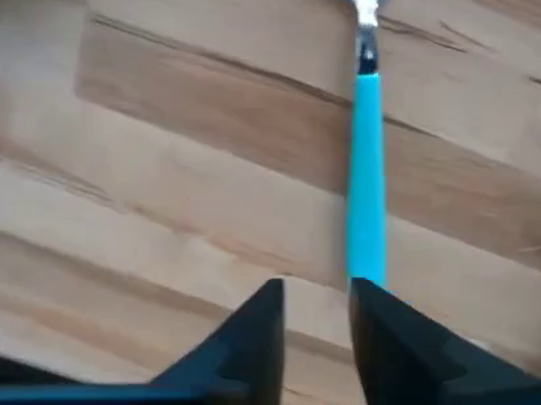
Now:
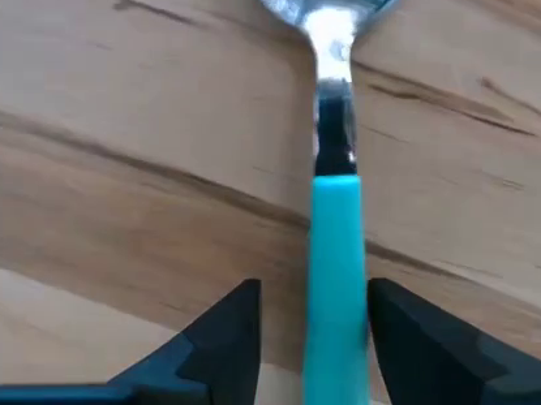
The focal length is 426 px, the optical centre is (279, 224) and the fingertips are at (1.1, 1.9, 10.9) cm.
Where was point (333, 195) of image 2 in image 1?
[363, 85]
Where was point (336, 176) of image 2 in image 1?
[366, 74]
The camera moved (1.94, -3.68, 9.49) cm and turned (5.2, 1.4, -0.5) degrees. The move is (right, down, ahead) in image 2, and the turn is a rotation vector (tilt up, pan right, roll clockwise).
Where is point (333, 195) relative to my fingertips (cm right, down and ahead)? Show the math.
In image 1: (363, 85)
Lens distortion: small
Without the rotation = (363, 85) rotated by (-5.2, -1.4, 0.5) degrees = (351, 128)
Shift in y = 128 − 195 = -67 px
Pixels from centre = 128 − 224 = -96 px
Depth = (focal length × move down − pixels from centre × move ahead) / shift = (426 × (-3.68) − (-96) × 9.49) / (-67) = (-1567.68 − (-911.04)) / (-67) = -656.64 / (-67) = 9.8 cm
Right of the camera = (x − centre x) × depth / focal length = (333 − 279) × 9.8 / 426 = 1.2 cm
Down from the camera = (y − centre y) × depth / focal length = (195 − 224) × 9.8 / 426 = -0.7 cm
From the fingertips = (right, down, depth) − fingertips = (1.2, -0.7, 9.8) − (1.1, 1.9, 10.9) = (0.1, -2.6, -1.1) cm
Would the fingertips close on that exact spot? no
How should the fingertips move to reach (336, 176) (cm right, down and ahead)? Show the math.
In image 1: (366, 74)
Lens distortion: small
Without the rotation = (366, 74) rotated by (-5.2, -1.4, 0.5) degrees = (354, 117)
Shift in y = 117 − 176 = -59 px
Pixels from centre = 117 − 224 = -107 px
Depth = (focal length × move down − pixels from centre × move ahead) / shift = (426 × (-3.68) − (-107) × 9.49) / (-59) = (-1567.68 − (-1015.43)) / (-59) = -552.25 / (-59) = 9.4 cm
Right of the camera = (x − centre x) × depth / focal length = (336 − 279) × 9.4 / 426 = 1.3 cm
Down from the camera = (y − centre y) × depth / focal length = (176 − 224) × 9.4 / 426 = -1.1 cm
From the fingertips = (right, down, depth) − fingertips = (1.3, -1.1, 9.4) − (1.1, 1.9, 10.9) = (0.2, -3.0, -1.5) cm
Would the fingertips close on that exact spot? no
